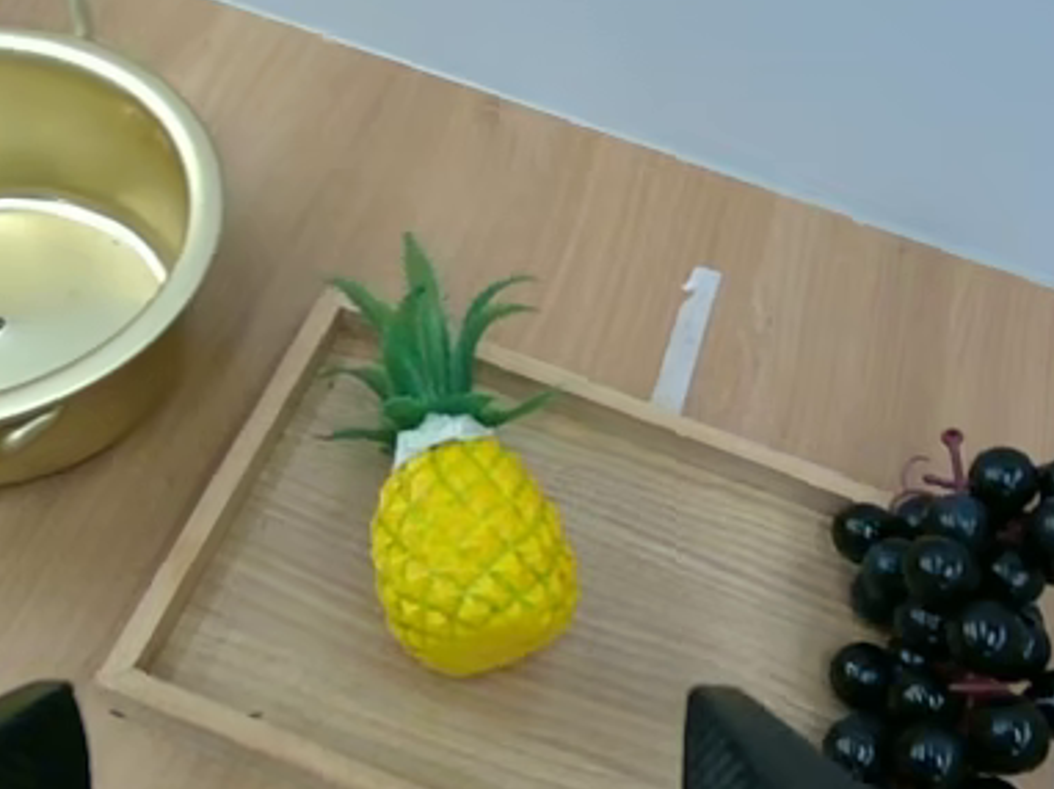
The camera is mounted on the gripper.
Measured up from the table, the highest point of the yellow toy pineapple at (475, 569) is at 7cm.
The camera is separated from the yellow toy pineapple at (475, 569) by 29cm.
